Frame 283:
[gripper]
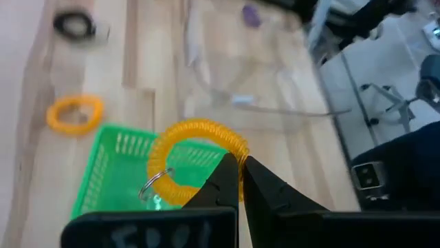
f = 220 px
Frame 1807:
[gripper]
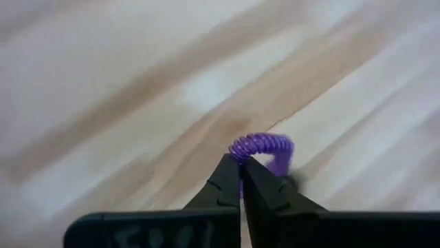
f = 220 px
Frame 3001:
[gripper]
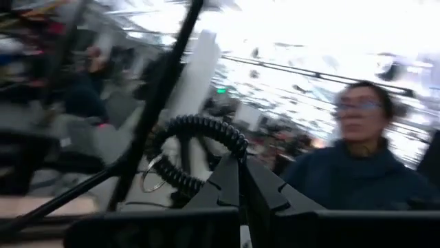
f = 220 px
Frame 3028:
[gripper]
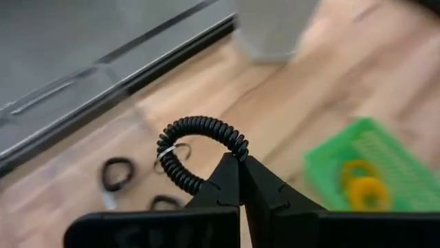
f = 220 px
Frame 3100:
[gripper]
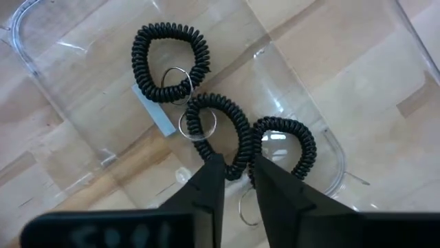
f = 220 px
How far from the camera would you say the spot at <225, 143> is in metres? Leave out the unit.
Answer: 0.158
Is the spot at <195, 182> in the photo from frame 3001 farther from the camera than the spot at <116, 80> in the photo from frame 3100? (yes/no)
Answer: No
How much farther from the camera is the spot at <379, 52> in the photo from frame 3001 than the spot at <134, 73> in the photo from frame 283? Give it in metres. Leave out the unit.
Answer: 2.907
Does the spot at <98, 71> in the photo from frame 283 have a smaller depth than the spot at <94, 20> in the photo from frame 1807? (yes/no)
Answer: No
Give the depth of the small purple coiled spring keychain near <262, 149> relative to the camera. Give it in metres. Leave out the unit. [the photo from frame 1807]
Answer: 0.100
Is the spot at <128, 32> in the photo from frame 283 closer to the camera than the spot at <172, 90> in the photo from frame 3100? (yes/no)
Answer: No
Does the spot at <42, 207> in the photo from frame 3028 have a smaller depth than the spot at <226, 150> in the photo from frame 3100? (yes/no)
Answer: No
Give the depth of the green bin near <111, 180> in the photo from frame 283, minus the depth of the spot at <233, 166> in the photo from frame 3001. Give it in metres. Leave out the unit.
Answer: 0.158
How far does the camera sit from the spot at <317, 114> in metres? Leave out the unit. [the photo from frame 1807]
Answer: 0.187
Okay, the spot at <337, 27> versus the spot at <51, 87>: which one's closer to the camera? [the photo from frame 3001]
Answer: spot at <51, 87>
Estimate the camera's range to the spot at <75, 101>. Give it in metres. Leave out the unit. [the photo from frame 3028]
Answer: 0.375
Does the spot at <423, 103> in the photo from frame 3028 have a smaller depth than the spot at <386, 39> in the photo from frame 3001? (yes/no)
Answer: Yes
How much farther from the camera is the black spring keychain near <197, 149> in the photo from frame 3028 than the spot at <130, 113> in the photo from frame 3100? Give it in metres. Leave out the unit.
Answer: 0.178
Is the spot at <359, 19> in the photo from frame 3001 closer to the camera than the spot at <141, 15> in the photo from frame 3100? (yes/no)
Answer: No
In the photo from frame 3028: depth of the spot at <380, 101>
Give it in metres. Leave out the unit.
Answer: 0.391
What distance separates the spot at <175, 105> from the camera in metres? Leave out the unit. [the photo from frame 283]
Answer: 0.324
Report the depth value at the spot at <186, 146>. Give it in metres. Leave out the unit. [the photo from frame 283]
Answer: 0.260
